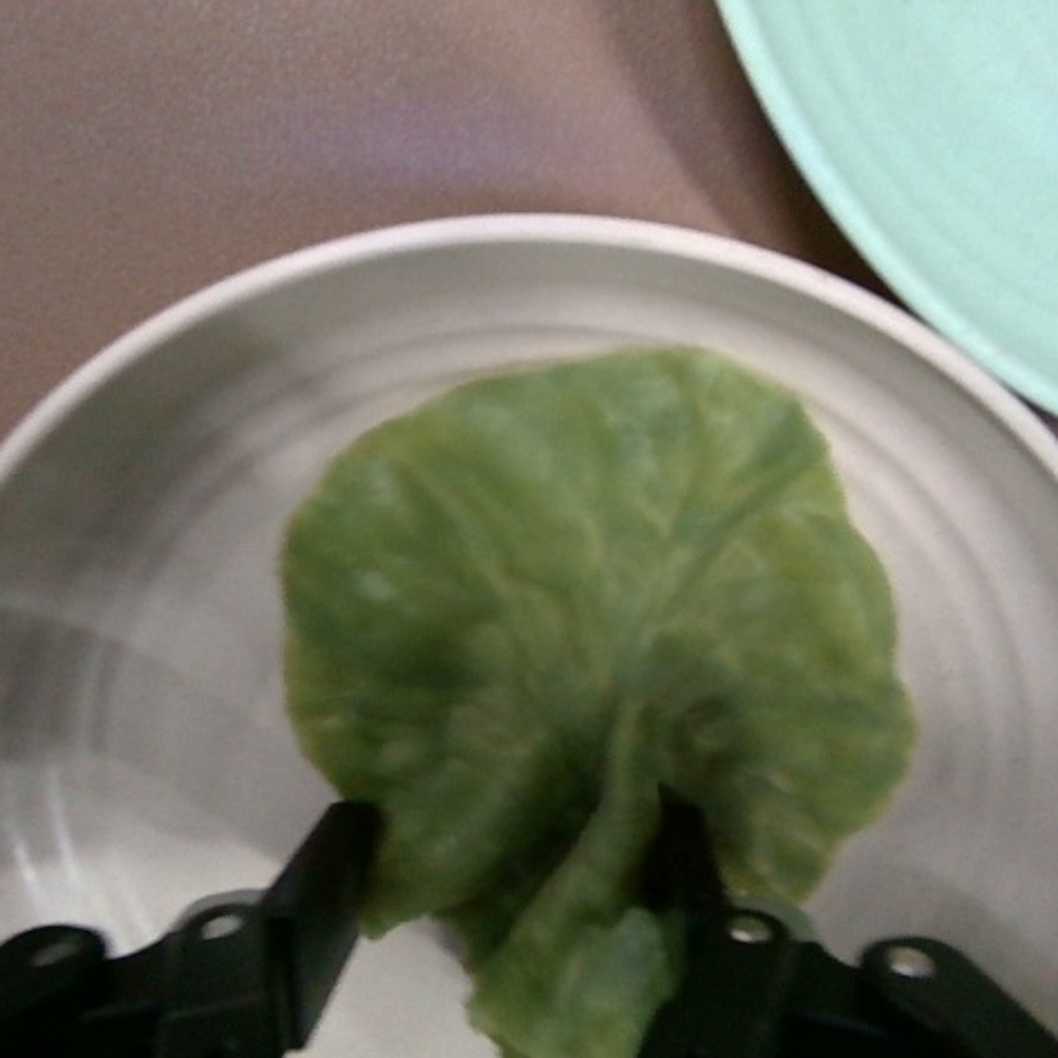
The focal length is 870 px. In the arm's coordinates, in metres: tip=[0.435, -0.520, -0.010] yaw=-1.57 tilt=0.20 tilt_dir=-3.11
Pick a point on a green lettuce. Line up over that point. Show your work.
Green lettuce: at (596, 627)
Going straight down, the gripper lands at: (514, 874)
Gap right in the picture ~ 0.015 m
Gap up in the picture ~ 0.056 m
Picture right, in the arm's axes = (cos(yaw), sin(yaw)) = (cos(-1.57), sin(-1.57)) = (0.001, -1.000)
Picture up, in the arm's axes = (-sin(yaw), cos(yaw)) = (1.000, 0.001)
Move = gap right * picture right + gap up * picture up = 0.015 * (0.001, -1.000) + 0.056 * (1.000, 0.001) = (0.056, -0.015) m
New position = tip + move = (0.435, -0.520) + (0.056, -0.015) = (0.491, -0.535) m
Distance to move = sqrt(0.056**2 + (-0.015)**2) = 0.058 m
Lined up before moving (within 0.02 m)? 0.058 >= 0.02, so no
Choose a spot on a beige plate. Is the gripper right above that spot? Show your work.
Beige plate: at (115, 672)
Going straight down, the gripper lands at: (514, 874)
Gap right in the picture ~ -0.065 m
Gap up in the picture ~ 0.047 m
Picture right, in the arm's axes = (cos(yaw), sin(yaw)) = (cos(-1.57), sin(-1.57)) = (0.001, -1.000)
Picture up, in the arm's axes = (-sin(yaw), cos(yaw)) = (1.000, 0.001)
Move = gap right * picture right + gap up * picture up = -0.065 * (0.001, -1.000) + 0.047 * (1.000, 0.001) = (0.047, 0.065) m
New position = tip + move = (0.435, -0.520) + (0.047, 0.065) = (0.482, -0.455) m
Distance to move = sqrt(0.047**2 + 0.065**2) = 0.080 m
Lined up (within 0.02 m)? 0.080 >= 0.02, so no
